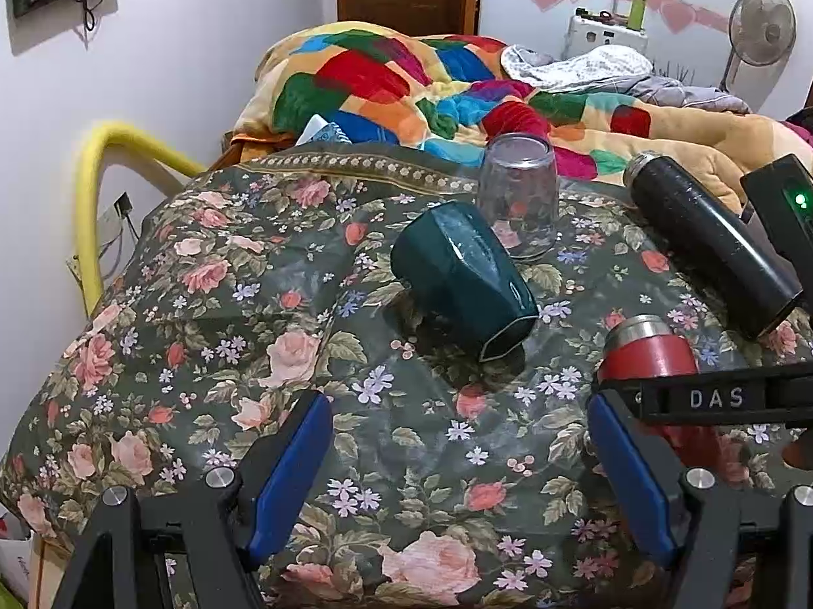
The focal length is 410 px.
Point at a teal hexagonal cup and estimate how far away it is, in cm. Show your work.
Position in the image: (464, 278)
Opposite edges: (418, 215), (510, 352)
Size in pixels = √((510 - 418)² + (352 - 215)²) = 165 px
Physical size ≈ 10.3 cm
Depth = focal length · physical size / size in pixels = 410 · 10.3 / 165 = 25.6 cm
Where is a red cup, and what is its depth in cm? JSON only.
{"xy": [648, 351], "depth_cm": 19.9}
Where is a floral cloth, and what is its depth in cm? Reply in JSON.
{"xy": [231, 328], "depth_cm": 29.9}
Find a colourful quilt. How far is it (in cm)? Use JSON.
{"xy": [395, 78], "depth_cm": 67.7}
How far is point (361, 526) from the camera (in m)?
0.185
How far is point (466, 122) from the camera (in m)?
0.740
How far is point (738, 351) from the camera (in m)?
0.266
